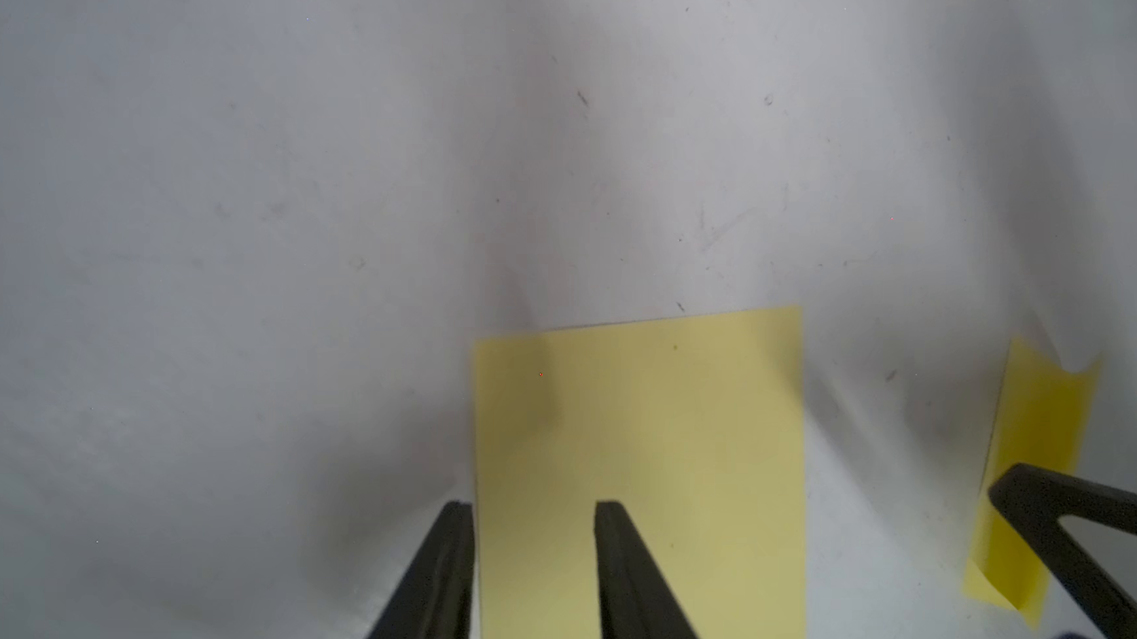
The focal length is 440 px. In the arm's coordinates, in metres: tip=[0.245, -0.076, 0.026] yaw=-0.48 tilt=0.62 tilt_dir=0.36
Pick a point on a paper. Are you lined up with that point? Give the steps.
Paper: pixel (650, 414)
Where the gripper would land if lowered straight down: (510, 482)
Offset right in the picture ≈ 0.043 m
Offset up in the picture ≈ 0.011 m
Picture right, in the arm's axes = (cos(yaw), sin(yaw)) = (cos(-0.48), sin(-0.48)) = (0.887, -0.462)
Picture up, in the arm's axes = (-sin(yaw), cos(yaw)) = (0.462, 0.887)
Move = offset right * picture right + offset up * picture up = 0.043 * (0.887, -0.462) + 0.011 * (0.462, 0.887) = (0.043, -0.010) m
Target = tip + move = (0.245, -0.076) + (0.043, -0.010) = (0.288, -0.086) m
Distance to move = sqrt(0.043^2 + (-0.010)^2) = 0.044 m
Lined up (within 0.02 m)? 0.044 >= 0.02, so no
